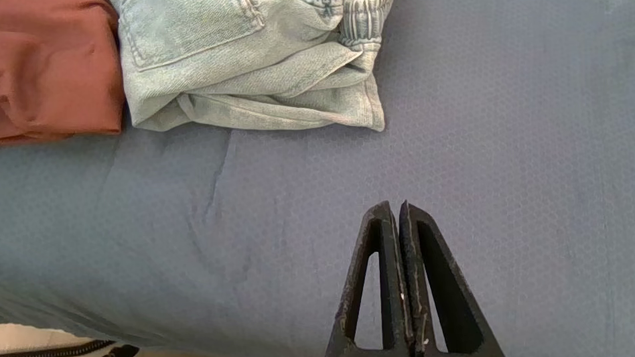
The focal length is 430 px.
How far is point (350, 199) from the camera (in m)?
0.488
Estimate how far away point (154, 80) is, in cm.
43.7
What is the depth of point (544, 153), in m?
0.516
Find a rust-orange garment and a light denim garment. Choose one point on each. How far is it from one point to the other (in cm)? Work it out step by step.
Rust-orange garment: pixel (25, 74), depth ≈ 44.6 cm
Light denim garment: pixel (251, 51), depth ≈ 42.6 cm
Offset in the image plane ≈ 24.6 cm
Depth offset = 44.6 - 42.6 = 2.0 cm
Total distance = √(offset in the image plane² + depth offset²) = √(24.6² + 2.0²) = 24.7 cm
